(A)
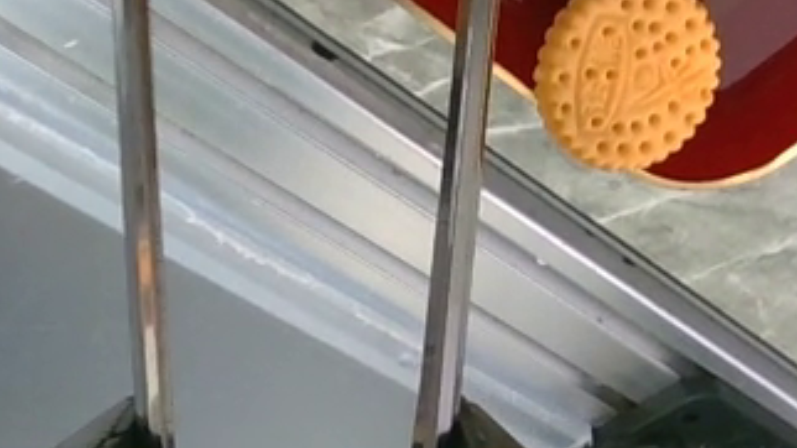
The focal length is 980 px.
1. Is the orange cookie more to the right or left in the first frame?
right
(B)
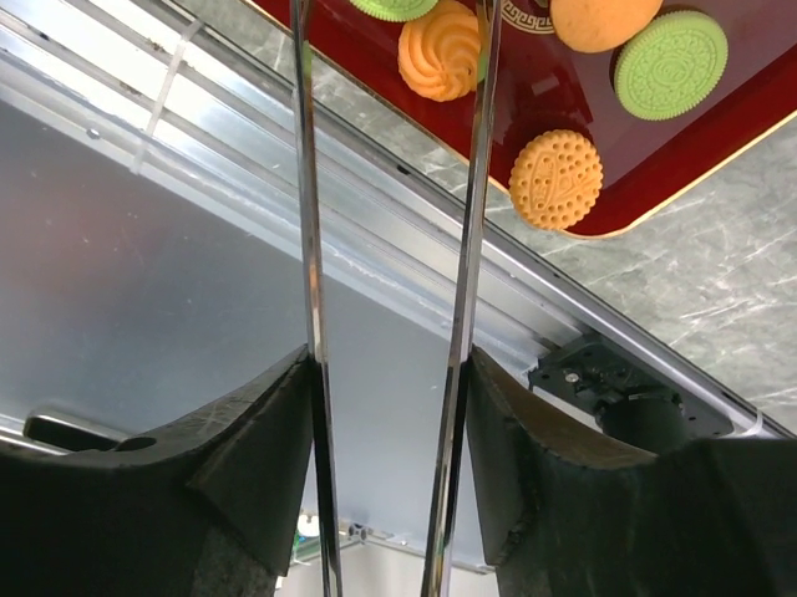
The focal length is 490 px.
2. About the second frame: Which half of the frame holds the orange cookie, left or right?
right
